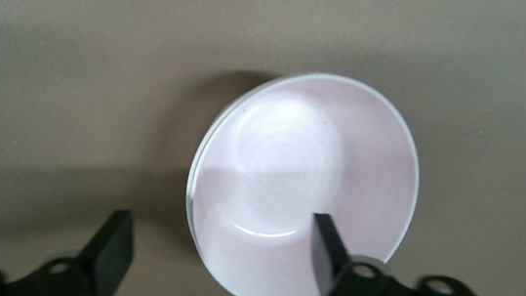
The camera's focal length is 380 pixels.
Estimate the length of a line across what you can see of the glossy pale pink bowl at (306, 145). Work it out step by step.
Physical size ≈ 12.0 cm
Edge pixels: (197, 247), (405, 125)
Size in pixels = √((405 - 197)² + (247 - 125)²) = 241 px
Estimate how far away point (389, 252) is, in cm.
20.1
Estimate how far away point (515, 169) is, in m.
0.27
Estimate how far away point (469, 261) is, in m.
0.27
